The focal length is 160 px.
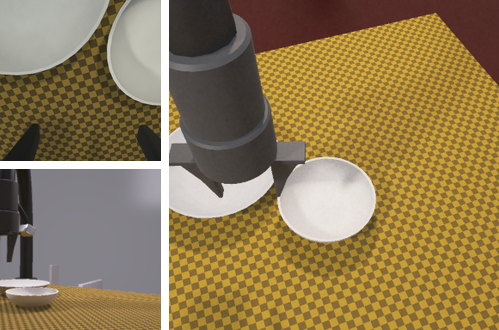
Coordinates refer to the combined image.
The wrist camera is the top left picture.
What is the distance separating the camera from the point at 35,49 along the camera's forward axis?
0.159 m

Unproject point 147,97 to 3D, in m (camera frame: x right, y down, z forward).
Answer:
(0.073, 0.018, 0.177)

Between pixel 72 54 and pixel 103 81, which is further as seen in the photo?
pixel 103 81

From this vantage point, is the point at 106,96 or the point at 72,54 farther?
the point at 106,96

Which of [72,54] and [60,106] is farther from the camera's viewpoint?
[60,106]

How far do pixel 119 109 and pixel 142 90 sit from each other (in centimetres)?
4.8

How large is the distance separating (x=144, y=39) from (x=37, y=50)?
4.45 inches

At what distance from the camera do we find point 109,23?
169 millimetres

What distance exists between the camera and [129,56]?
0.180m

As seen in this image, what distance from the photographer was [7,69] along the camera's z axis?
15.0cm

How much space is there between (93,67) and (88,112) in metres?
0.065

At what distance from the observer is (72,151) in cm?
24.6

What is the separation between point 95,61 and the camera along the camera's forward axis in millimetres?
186

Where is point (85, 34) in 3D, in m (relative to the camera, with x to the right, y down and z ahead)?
(0.005, -0.041, 0.140)

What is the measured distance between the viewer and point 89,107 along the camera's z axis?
0.213m

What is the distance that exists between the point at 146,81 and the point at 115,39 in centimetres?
6.5

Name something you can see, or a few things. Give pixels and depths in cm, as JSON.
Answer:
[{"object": "bowl", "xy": [147, 51], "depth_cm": 17.9}]

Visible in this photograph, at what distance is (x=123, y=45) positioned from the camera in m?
0.172
